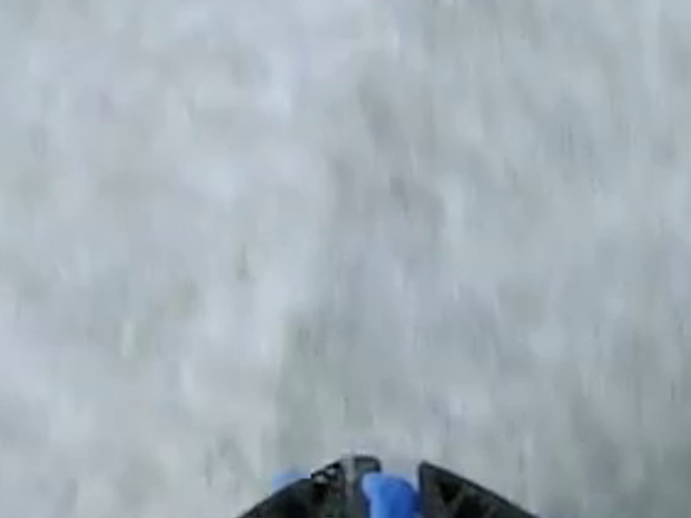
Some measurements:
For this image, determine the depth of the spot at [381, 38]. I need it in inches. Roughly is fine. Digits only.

9

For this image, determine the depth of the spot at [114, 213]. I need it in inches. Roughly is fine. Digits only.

9

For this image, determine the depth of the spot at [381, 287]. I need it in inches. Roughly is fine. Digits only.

9

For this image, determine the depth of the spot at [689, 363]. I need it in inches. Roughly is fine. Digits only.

9

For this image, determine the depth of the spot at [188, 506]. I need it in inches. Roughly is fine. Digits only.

8

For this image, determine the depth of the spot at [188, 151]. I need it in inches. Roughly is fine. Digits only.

9

